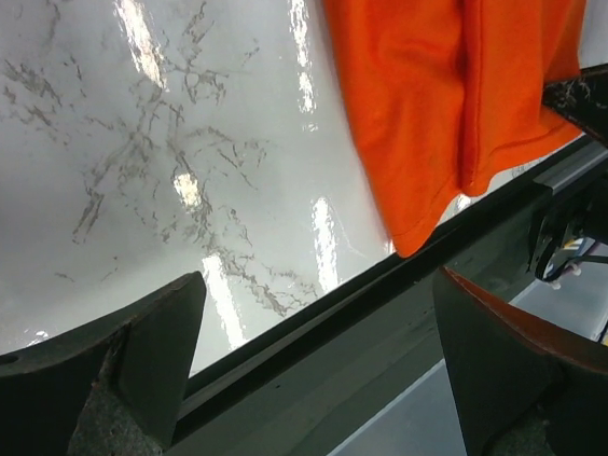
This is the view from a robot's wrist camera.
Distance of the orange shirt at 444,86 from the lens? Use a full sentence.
The orange shirt at 444,86 has a depth from the camera of 19.9 cm.
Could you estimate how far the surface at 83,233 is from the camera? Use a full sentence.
The depth of the surface at 83,233 is 14.2 cm.
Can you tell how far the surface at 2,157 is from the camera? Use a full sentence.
The camera sees the surface at 2,157 at a depth of 12.0 cm.
